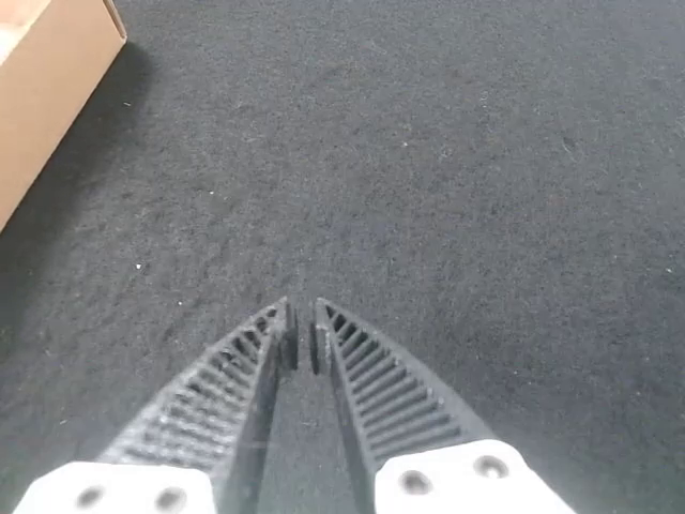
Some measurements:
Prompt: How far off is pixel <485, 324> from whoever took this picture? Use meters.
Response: 0.187

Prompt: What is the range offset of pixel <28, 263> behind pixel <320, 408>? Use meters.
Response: 0.030

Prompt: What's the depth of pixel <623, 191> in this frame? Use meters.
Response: 0.210

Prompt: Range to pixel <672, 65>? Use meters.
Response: 0.239

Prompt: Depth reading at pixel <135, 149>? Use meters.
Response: 0.232

